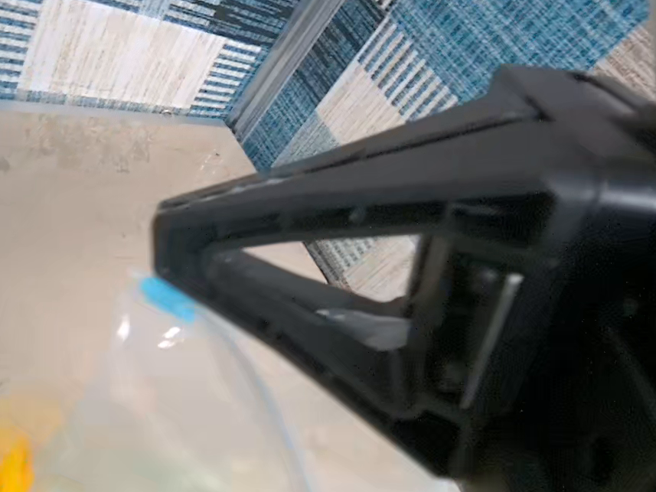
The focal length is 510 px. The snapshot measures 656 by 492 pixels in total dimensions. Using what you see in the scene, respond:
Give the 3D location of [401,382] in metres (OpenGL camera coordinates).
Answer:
(0.015, -0.028, -0.116)

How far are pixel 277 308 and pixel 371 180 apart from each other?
0.123 feet

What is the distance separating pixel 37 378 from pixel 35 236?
0.431 feet

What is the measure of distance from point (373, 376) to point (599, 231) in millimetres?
52

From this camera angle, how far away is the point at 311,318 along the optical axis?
0.403 ft

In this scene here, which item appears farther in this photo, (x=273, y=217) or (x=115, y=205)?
(x=115, y=205)

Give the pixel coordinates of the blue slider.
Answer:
[166,301]

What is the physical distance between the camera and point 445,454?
11.2cm

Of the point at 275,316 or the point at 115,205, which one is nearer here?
the point at 275,316

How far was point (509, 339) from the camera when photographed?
9.6 centimetres

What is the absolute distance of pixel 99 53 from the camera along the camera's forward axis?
0.565 m

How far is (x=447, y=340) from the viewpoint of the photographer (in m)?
0.106

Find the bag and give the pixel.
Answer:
(237, 425)

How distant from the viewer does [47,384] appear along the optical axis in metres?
0.351

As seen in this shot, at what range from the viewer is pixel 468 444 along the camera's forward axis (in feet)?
0.352

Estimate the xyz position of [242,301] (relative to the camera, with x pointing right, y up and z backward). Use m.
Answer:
(-0.021, -0.012, -0.117)

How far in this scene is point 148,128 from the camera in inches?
24.62

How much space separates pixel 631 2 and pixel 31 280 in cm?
59.3

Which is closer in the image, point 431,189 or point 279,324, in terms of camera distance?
point 431,189
